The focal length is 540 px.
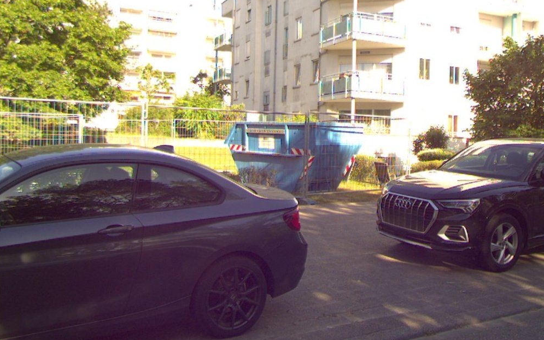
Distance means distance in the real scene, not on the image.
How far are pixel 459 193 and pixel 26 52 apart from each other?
20125 mm

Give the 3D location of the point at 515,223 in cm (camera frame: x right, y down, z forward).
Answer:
(303, 65, 659)

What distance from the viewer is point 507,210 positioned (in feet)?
21.8

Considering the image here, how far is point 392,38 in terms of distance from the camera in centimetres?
2673

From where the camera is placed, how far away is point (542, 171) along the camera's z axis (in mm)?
6631

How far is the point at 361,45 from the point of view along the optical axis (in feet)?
93.0

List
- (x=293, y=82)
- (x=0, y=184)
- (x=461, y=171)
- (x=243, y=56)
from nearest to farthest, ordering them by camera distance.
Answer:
(x=0, y=184) < (x=461, y=171) < (x=293, y=82) < (x=243, y=56)

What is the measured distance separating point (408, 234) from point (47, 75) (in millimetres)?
19608

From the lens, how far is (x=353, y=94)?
26.5 m

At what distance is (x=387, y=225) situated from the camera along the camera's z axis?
22.5 feet

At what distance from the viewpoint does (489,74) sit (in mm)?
17882

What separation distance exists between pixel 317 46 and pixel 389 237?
77.3 feet

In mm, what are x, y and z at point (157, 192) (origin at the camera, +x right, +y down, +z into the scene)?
(-1116, 206, 5354)

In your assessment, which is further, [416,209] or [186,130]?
[186,130]

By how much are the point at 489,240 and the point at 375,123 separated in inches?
799

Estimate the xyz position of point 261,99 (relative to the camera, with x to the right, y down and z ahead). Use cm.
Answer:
(-72, -489, 3865)

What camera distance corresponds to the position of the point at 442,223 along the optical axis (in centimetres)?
631

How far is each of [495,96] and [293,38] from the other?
1644cm

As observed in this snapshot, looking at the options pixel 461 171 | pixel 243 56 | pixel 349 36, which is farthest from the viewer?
pixel 243 56

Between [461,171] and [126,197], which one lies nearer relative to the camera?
[126,197]

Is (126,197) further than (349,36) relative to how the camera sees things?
No

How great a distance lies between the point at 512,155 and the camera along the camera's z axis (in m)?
7.84

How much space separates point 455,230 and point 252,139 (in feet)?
29.2
